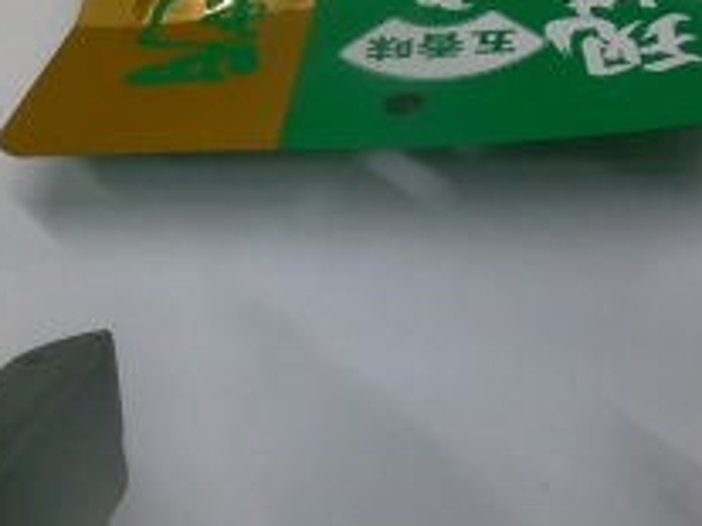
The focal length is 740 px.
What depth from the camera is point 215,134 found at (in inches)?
5.64

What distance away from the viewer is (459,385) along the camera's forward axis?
0.128 metres

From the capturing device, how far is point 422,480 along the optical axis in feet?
0.393

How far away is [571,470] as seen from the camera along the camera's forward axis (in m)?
0.118

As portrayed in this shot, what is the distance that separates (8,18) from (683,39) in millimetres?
161

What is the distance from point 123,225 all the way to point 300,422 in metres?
0.059

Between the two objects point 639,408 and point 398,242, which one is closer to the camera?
point 639,408

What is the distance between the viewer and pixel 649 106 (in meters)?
0.136

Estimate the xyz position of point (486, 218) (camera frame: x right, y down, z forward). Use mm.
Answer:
(27, -8, 145)

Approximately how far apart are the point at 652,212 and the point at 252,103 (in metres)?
0.081

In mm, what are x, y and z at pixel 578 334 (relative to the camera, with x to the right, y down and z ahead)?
(41, 13, 130)

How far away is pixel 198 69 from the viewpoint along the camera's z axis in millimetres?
160

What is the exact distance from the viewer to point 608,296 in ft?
0.437

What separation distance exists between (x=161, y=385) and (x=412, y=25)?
0.091m

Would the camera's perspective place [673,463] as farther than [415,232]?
No

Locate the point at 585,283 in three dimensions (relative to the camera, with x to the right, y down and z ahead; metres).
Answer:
(0.043, 0.004, 0.135)

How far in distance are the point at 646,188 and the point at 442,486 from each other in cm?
7.2

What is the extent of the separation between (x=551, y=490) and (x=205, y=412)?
0.200ft

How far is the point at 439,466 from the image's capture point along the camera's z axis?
0.120 m

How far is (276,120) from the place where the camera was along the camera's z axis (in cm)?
14.5
